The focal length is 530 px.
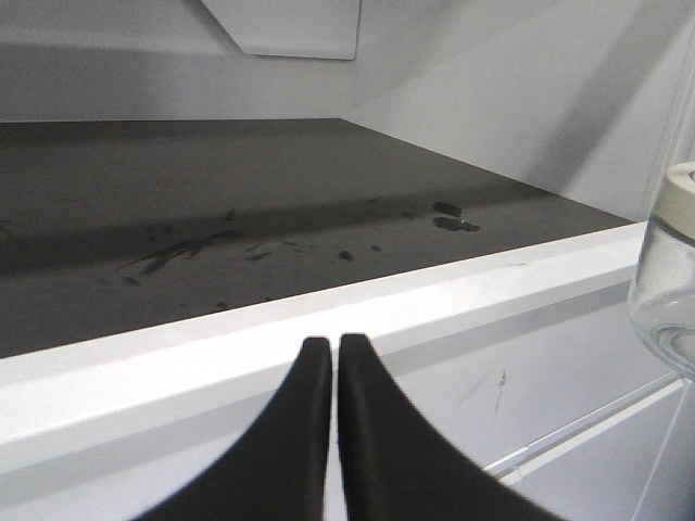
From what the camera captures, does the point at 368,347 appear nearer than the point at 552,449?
Yes

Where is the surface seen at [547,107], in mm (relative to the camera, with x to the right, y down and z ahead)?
(316, -191, 776)

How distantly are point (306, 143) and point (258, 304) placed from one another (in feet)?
1.891

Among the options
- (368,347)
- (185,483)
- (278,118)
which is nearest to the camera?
(368,347)

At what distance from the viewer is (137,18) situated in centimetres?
92.1

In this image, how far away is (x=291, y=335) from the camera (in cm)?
35.2

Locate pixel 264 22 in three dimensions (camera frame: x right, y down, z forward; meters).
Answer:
(-0.122, -0.411, 1.013)

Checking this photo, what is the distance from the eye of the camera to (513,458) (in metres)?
0.561

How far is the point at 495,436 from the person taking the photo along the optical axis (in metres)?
0.528

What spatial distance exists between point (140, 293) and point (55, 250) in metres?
0.115

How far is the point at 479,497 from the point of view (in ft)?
0.201

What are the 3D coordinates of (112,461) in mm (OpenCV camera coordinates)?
(-119, 122, 297)

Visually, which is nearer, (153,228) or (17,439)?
(17,439)

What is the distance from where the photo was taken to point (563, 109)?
0.755m

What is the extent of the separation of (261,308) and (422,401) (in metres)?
0.165

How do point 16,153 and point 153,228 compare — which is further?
point 16,153

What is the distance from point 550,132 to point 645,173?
0.493 feet

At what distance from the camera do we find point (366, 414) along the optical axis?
0.274 ft

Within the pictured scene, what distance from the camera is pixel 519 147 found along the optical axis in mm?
830

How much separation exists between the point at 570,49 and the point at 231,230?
0.529 meters

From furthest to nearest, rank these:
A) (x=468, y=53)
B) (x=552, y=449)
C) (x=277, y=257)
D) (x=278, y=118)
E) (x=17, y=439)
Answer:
(x=278, y=118) > (x=468, y=53) > (x=552, y=449) > (x=277, y=257) > (x=17, y=439)

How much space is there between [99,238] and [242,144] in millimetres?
428

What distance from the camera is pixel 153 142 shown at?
855 millimetres
